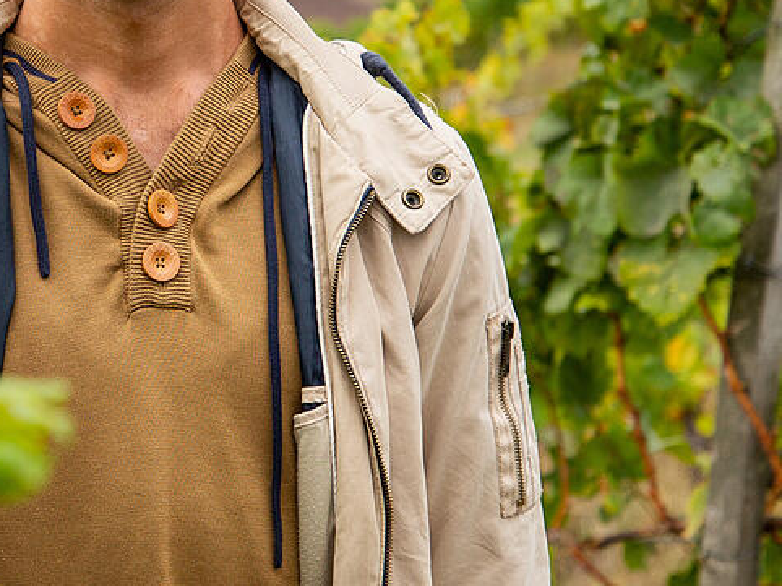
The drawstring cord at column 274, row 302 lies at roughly 1.23 metres from the camera.
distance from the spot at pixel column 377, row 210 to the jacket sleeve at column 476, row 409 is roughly 0.16 metres
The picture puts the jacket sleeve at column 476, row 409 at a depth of 1.29 metres.
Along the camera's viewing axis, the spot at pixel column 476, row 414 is 1.29 metres out.
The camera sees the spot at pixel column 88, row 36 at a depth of 1.31 metres.
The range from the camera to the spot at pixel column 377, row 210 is 1.25 metres.
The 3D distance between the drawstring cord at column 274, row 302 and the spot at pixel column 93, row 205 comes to 0.14 metres.
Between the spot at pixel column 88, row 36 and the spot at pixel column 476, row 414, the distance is 0.37 metres.
